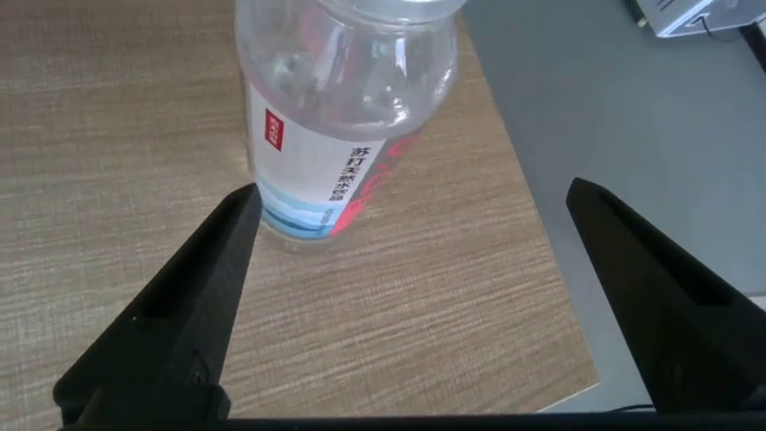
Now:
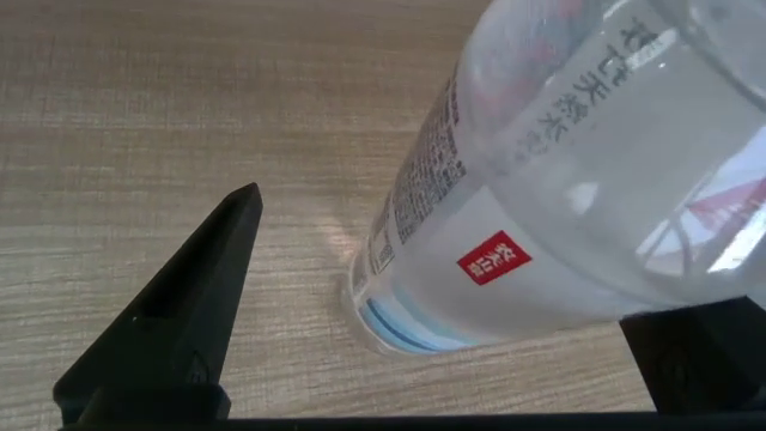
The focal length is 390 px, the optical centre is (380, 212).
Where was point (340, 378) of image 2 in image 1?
[260, 274]
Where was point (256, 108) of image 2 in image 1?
[164, 62]
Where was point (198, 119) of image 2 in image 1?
[111, 76]
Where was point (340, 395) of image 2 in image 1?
[261, 286]
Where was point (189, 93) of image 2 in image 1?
[100, 55]
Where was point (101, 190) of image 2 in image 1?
[33, 145]
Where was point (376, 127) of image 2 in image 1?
hidden
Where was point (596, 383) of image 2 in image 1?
[482, 261]
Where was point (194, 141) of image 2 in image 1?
[111, 97]
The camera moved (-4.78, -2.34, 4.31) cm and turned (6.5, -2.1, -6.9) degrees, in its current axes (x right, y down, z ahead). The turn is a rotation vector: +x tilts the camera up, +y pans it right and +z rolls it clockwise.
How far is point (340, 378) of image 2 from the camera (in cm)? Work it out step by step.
Match in image 1: (260, 274)
Lens distortion: small
With the camera's turn undone = (260, 274) rotated by (-6.5, 2.1, 6.9) degrees = (264, 305)
Disparity in x = 264 - 340 = -76 px
Pixels from centre = 264 - 380 = -116 px
Depth = (focal length * move right - pixels from centre * move ahead) / disparity = (390 * (-4.78) - (-116) * 4.31) / (-76) = (-1864.2 - (-499.96)) / (-76) = -1364.24 / (-76) = 18.0 cm
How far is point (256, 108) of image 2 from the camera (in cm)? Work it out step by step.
Match in image 1: (164, 62)
Lens distortion: small
With the camera's turn undone = (164, 62) rotated by (-6.5, 2.1, 6.9) degrees = (206, 91)
Disparity in x = 206 - 256 = -50 px
Pixels from centre = 206 - 380 = -174 px
Depth = (focal length * move right - pixels from centre * move ahead) / disparity = (390 * (-4.78) - (-174) * 4.31) / (-50) = (-1864.2 - (-749.94)) / (-50) = -1114.26 / (-50) = 22.3 cm
